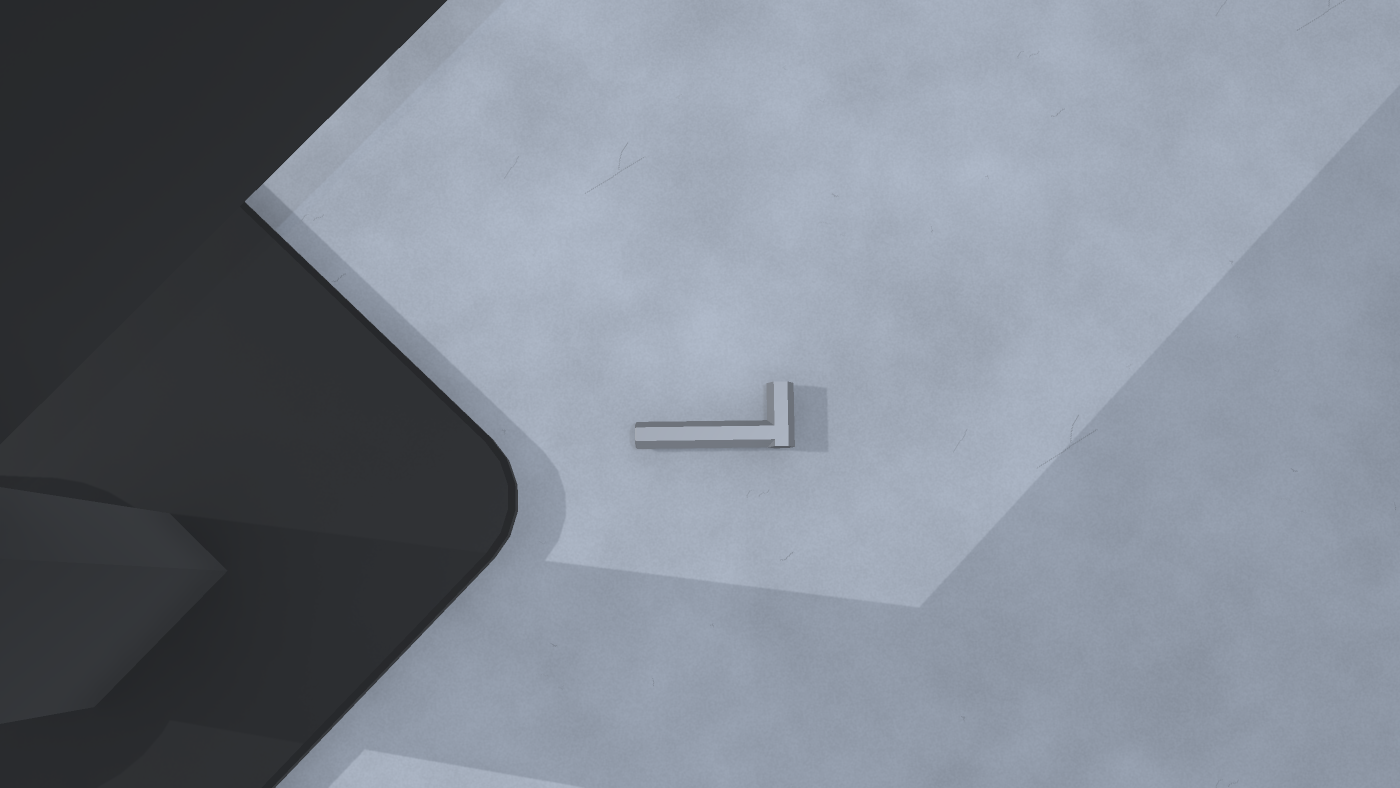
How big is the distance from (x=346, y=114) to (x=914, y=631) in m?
0.240

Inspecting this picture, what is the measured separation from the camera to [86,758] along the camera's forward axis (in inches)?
17.72

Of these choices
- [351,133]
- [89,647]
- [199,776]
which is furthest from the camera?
[351,133]

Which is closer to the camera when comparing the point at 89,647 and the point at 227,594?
the point at 89,647

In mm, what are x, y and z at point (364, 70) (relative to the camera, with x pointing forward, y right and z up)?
(343, -75, 72)

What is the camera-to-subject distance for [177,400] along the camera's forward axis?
464 millimetres

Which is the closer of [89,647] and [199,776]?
[89,647]

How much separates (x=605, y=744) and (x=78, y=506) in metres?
0.166

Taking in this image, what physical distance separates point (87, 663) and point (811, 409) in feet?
0.719

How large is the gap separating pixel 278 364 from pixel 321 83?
15.4 cm

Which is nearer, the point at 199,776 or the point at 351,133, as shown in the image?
the point at 199,776

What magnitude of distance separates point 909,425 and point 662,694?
11.1 centimetres

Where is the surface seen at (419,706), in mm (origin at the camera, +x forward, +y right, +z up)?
(461, -85, -94)

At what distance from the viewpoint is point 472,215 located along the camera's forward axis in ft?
1.578

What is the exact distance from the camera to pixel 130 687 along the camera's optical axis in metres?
0.453

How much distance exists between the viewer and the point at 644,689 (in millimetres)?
461

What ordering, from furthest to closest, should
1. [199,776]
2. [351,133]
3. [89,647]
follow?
[351,133]
[199,776]
[89,647]

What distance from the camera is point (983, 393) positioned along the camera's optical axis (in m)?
0.473

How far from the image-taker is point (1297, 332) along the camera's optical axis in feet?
1.557

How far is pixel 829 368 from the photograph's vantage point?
474mm

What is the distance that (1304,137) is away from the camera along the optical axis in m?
0.483

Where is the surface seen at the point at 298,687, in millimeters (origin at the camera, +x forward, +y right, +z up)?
(452, -119, -87)

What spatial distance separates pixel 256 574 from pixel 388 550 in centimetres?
4.0
